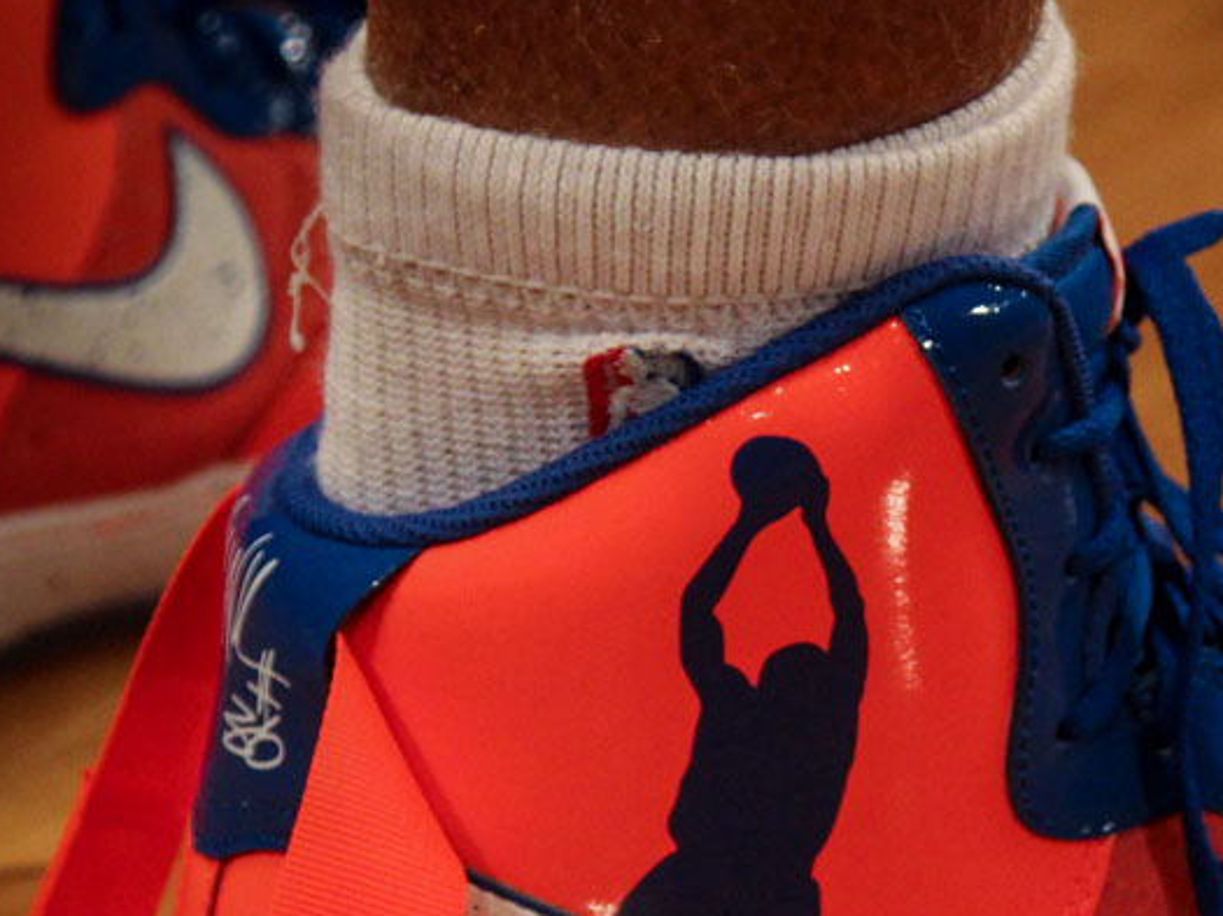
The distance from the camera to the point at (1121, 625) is 24.6 in.
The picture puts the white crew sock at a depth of 22.4 in.
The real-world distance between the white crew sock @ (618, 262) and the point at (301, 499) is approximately 2.5 in.
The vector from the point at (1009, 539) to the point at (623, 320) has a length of 2.5 in.
